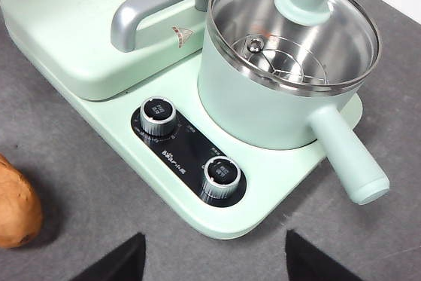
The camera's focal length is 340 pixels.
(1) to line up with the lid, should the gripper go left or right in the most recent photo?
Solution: right
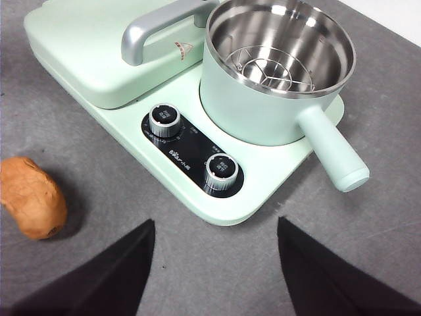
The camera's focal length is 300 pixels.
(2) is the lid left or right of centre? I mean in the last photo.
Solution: left
